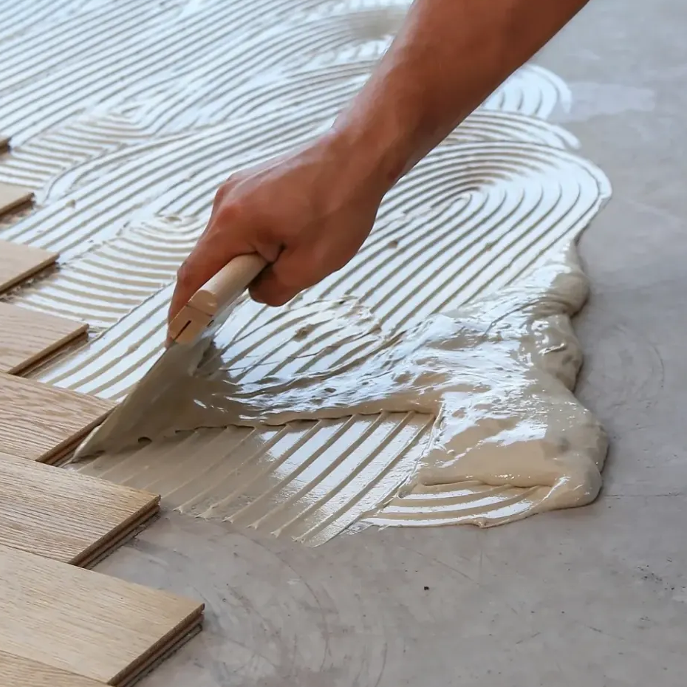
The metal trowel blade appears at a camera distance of one hundred seventy-nine centimetres.
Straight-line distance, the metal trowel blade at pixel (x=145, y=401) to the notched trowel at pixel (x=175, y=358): four centimetres.
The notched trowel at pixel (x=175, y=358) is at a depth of one hundred seventy-eight centimetres.
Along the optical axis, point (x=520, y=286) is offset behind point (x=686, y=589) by thirty-two centimetres.
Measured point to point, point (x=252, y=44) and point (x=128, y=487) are eighty-seven centimetres apart.
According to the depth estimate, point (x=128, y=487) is one hundred seventy-six centimetres from the camera.
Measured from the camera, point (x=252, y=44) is two hundred forty-eight centimetres away.
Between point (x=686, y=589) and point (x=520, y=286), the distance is forty-three centimetres.
